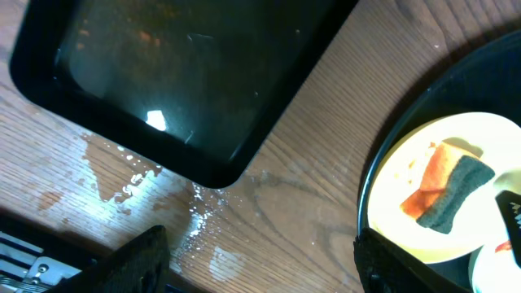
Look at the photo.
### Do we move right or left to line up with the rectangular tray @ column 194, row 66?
left

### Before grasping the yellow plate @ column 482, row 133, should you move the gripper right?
Yes

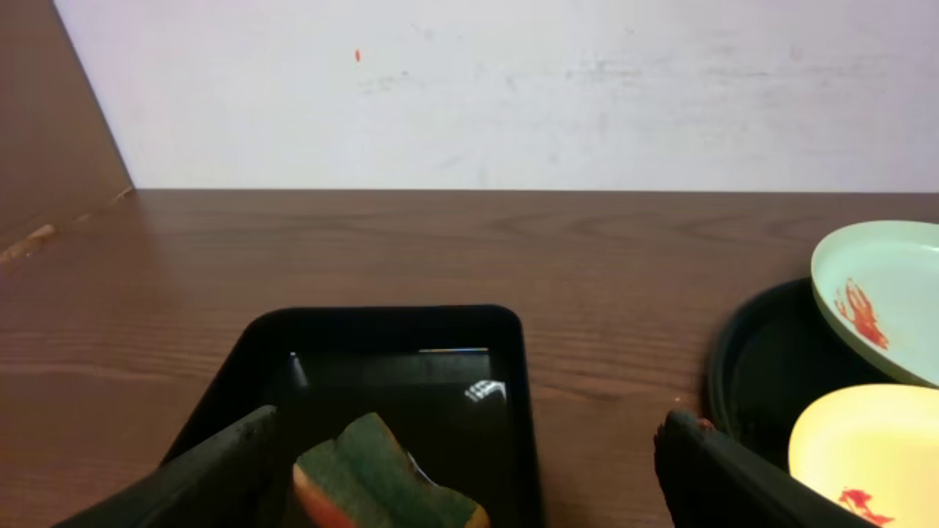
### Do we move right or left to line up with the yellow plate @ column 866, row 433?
right

